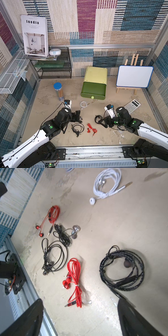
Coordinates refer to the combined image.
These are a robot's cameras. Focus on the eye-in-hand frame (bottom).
The distance separating the black braided coil near (122, 268) from the fingertips is 11.5 cm.
